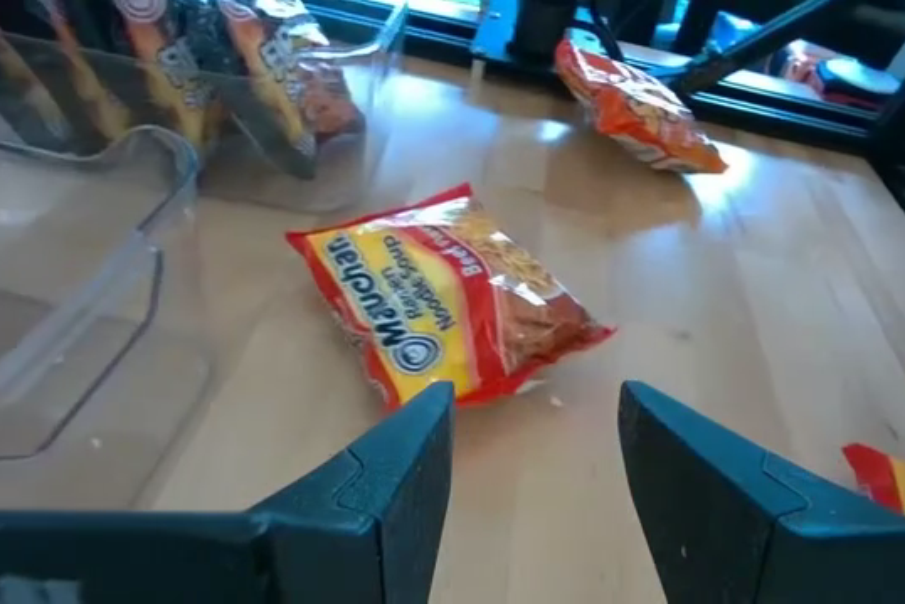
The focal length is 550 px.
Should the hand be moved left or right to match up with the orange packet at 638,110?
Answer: right
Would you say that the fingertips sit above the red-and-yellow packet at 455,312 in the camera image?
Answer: no
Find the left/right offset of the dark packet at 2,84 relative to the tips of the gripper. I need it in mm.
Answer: left 287
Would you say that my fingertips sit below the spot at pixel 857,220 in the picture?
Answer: yes
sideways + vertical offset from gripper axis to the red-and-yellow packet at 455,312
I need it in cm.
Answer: left 2.5, down 3.5
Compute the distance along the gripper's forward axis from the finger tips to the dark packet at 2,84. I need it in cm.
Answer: 23.6
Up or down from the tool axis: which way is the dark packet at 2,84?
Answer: up
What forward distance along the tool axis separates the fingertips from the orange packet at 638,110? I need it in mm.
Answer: 335
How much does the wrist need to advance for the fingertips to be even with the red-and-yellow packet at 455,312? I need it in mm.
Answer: 146
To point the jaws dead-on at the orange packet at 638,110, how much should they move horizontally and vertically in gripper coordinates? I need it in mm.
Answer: right 103, up 55
